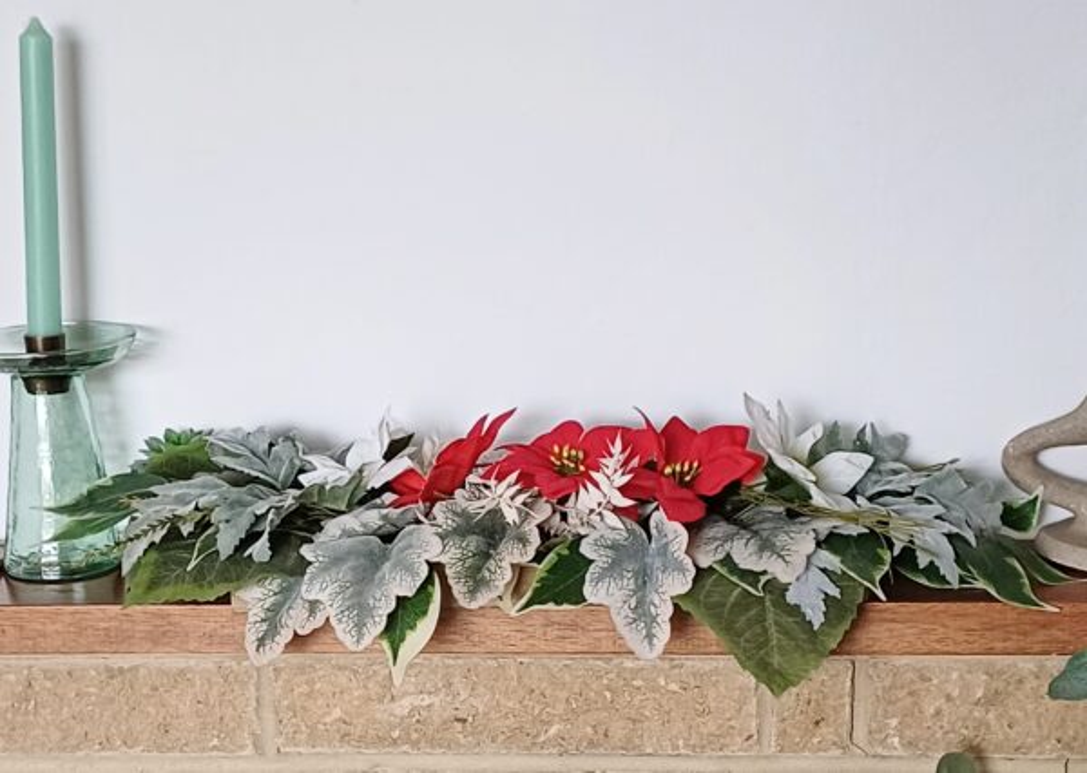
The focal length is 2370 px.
- How big is the artificial floral arrangement located at (558,534) along its longest side?
- 0.58m
- what is distance of the artificial floral arrangement located at (558,534) to the camera
- 1.43m
- Which object, the red poinsettia flower located at (569,457) or the textured brick located at (517,706), has the longer longest side?
- the textured brick
- Check the length of the mint green taper candle located at (40,181).
- 0.19m
